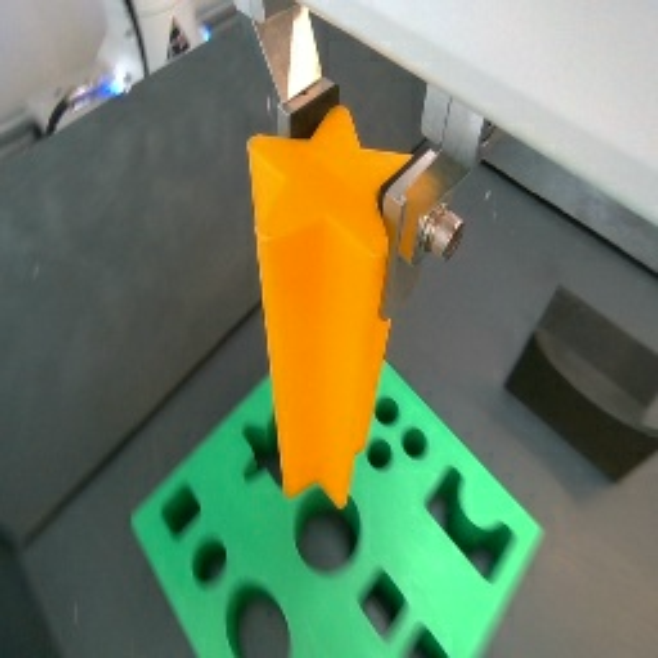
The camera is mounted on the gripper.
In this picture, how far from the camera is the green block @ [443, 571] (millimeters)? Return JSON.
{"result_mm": 306}

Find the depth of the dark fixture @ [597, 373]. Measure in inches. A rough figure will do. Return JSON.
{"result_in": 15}

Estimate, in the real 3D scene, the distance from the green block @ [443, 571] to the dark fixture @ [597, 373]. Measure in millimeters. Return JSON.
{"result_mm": 211}

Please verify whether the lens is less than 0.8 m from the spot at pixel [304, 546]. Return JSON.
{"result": true}

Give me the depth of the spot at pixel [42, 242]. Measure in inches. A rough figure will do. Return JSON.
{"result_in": 14}

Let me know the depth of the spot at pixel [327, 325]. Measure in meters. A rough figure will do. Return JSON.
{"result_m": 0.14}

